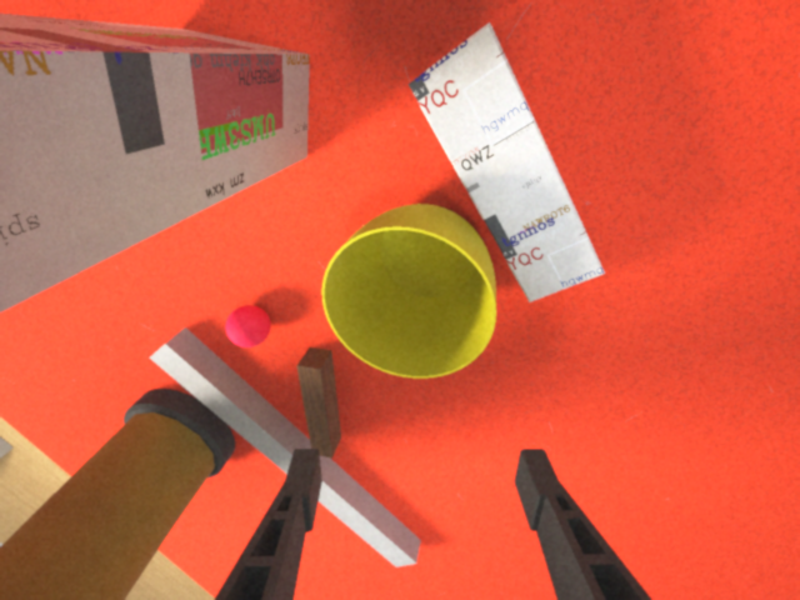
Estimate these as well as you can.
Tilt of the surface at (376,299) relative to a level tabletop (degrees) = 75°
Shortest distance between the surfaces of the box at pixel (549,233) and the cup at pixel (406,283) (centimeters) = 0.5 cm
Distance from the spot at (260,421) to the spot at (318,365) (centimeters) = 8.2 cm
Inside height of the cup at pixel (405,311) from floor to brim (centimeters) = 5.2 cm
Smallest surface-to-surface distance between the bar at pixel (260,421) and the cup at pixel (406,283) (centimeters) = 14.4 cm
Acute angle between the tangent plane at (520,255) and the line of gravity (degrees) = 90°
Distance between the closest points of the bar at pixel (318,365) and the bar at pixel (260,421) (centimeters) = 1.6 cm
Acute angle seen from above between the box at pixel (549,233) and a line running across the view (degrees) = 56°
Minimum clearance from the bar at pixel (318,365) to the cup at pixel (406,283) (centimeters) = 6.4 cm
